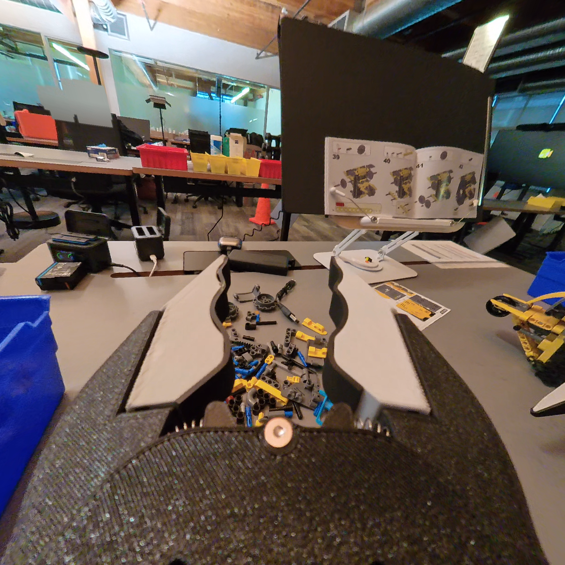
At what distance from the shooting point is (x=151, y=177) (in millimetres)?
3549

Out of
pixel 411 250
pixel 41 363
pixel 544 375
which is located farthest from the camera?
pixel 411 250

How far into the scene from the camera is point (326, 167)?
402 mm

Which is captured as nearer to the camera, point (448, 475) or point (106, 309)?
point (448, 475)

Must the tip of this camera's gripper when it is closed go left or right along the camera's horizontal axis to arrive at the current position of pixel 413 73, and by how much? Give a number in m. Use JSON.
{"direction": "right", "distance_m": 0.232}

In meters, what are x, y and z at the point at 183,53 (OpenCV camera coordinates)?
(-2.059, -4.755, 4.914)

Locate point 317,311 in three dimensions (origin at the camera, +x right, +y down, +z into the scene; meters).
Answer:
(0.060, 0.049, 0.401)

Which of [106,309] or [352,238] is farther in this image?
[352,238]

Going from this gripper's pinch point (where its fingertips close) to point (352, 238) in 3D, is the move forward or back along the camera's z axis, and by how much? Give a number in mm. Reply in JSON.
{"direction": "forward", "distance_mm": 365}

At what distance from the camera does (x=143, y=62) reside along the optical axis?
190.84 inches

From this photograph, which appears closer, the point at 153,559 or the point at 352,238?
the point at 153,559

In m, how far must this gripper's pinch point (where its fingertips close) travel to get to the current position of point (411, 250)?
0.731

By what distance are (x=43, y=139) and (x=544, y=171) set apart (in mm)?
7768

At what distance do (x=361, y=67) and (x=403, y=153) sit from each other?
156 mm

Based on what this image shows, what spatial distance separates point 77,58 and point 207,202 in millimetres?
3804

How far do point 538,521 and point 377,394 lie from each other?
267mm

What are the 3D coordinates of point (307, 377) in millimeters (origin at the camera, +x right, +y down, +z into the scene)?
(28, 108, 270)

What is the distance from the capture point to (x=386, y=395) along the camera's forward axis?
6.3 cm

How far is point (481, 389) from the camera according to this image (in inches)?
11.72

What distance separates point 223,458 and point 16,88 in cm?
681.4

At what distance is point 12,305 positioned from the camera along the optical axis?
186 mm

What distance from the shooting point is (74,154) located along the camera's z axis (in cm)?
164.9

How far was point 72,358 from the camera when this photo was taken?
0.862 ft

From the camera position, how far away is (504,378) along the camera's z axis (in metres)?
0.319

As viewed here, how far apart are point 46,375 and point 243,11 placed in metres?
6.925

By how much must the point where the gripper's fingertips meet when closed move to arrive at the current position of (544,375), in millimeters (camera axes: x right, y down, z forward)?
(347, 138, 162)

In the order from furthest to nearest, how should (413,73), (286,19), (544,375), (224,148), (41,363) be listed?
1. (224,148)
2. (413,73)
3. (286,19)
4. (544,375)
5. (41,363)
